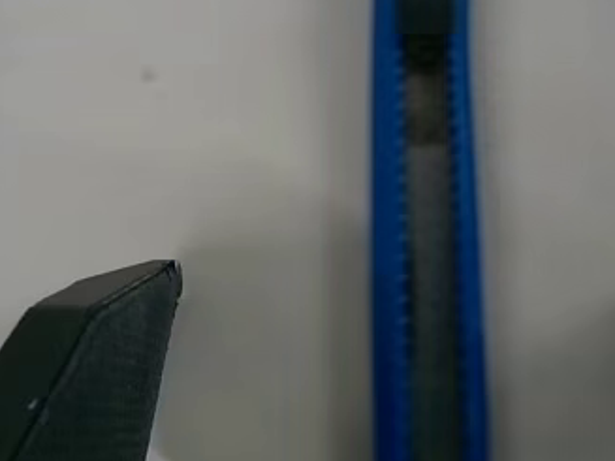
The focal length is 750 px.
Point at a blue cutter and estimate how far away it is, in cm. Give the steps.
Location: (427, 311)
Edge pixels: (373, 246), (477, 242)
Size in the image = √((477 − 373)² + (246 − 242)²) = 104 px
Actual size ≈ 1.4 cm
Depth = focal length × actual size ÷ size in the image = 750 × 1.4 ÷ 104 = 10.1 cm
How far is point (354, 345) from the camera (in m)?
0.11
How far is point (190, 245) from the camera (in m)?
0.11
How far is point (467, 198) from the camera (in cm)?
10.0
